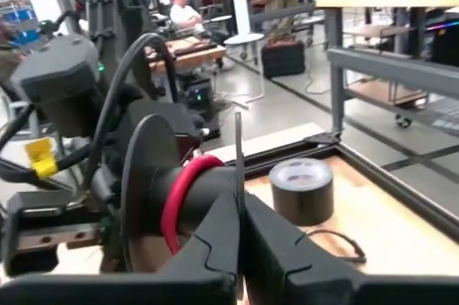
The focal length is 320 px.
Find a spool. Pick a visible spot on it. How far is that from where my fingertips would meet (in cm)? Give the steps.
Where the fingertips would meet: at (239, 208), depth ≈ 10.9 cm
Spool: at (301, 176), depth ≈ 54.8 cm
Forward = object depth - fingertip depth = 54.8 - 10.9 = 43.9 cm
Right of the fingertips ≈ 14.8 cm
Down from the fingertips ≈ 2.0 cm
Straight-line distance = √(forward² + right² + down²) = √(43.9² + 14.8² + 2.0²) = 46.4 cm
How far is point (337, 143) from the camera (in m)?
0.720
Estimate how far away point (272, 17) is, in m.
4.491
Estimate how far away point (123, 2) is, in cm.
40.7
